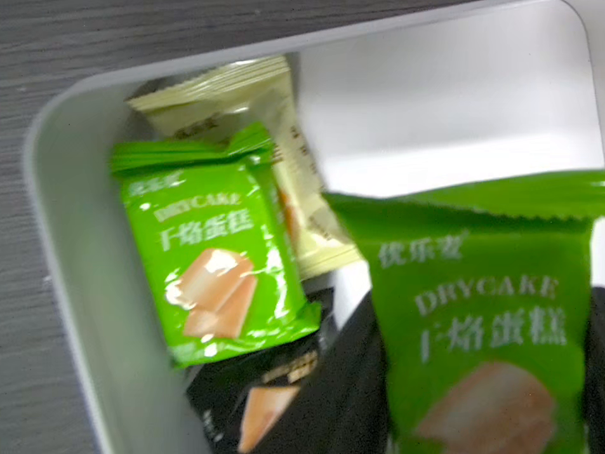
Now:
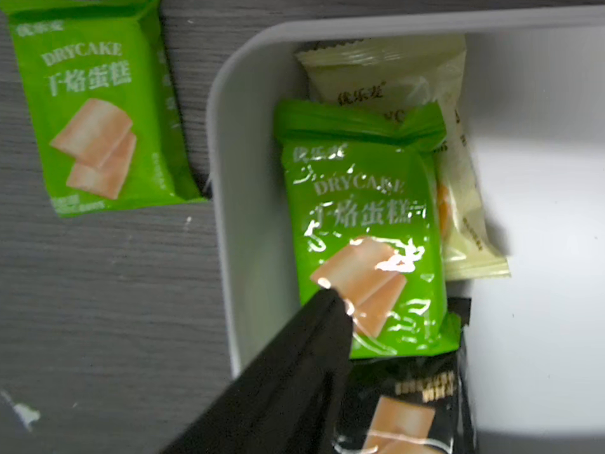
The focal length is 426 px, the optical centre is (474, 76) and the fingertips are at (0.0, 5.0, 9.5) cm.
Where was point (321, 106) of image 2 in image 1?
[156, 143]
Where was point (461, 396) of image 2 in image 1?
[326, 370]
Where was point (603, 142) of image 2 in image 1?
[424, 127]
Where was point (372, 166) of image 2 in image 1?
[207, 186]
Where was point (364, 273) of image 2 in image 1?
[215, 282]
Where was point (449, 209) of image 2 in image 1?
[293, 212]
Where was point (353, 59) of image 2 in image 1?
[186, 97]
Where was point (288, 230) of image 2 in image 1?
[137, 260]
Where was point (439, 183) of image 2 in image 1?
[280, 190]
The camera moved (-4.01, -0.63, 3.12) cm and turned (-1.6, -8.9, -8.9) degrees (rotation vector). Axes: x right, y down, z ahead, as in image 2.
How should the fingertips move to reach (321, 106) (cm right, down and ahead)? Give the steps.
In image 1: (156, 143)
Lens distortion: small
Corrected for the turn = (156, 143) rotated by (1.6, 8.9, 8.9) degrees = (245, 85)
Parallax in x = 245 - 321 = -76 px
Pixels from centre = 245 - 474 = -229 px
Depth = (focal length * move right - pixels from centre * move ahead) / parallax = (426 * (-4.01) - (-229) * 3.12) / (-76) = (-1708.26 - (-714.48)) / (-76) = -993.78 / (-76) = 13.1 cm
Right of the camera = (x - centre x) * depth / focal length = (321 - 474) * 13.1 / 426 = -4.7 cm
Down from the camera = (y - centre y) * depth / focal length = (106 - 76) * 13.1 / 426 = 0.9 cm
From the fingertips = (right, down, depth) - fingertips = (-4.7, 0.9, 13.1) - (0.0, 5.0, 9.5) = (-4.7, -4.1, 3.6) cm
Between the fingers? no
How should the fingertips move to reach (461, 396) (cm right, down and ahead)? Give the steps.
In image 1: (326, 370)
Lens distortion: small
Corrected for the turn = (326, 370) rotated by (1.6, 8.9, 8.9) degrees = (359, 320)
Parallax in x = 359 - 461 = -102 px
Pixels from centre = 359 - 474 = -115 px
Depth = (focal length * move right - pixels from centre * move ahead) / parallax = (426 * (-4.01) - (-115) * 3.12) / (-102) = (-1708.26 - (-358.8)) / (-102) = -1349.46 / (-102) = 13.2 cm
Right of the camera: about -0.4 cm
Down from the camera: about 9.3 cm
From the fingertips = (right, down, depth) - fingertips = (-0.4, 9.3, 13.2) - (0.0, 5.0, 9.5) = (-0.4, 4.3, 3.7) cm
Between the fingers? no
